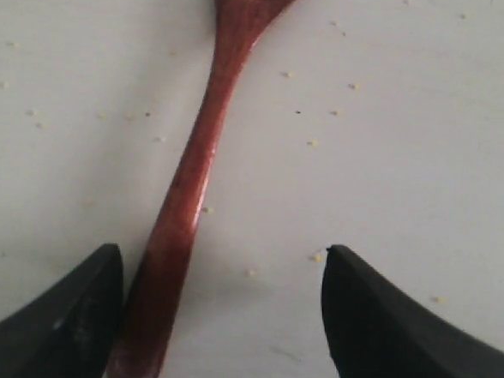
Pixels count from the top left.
Going 10 cm along the direction the fingers point: short of the spoon at (249, 0) still?
Options: No | Yes

No

Sideways move to line up with the spoon at (249, 0), please. Give it in centimetres. No need to be exact.

Right 1 cm

Vertical offset of the spoon at (249, 0) w.r.t. gripper axis, gripper frame.
Options: up 7 cm | down 7 cm

up 7 cm

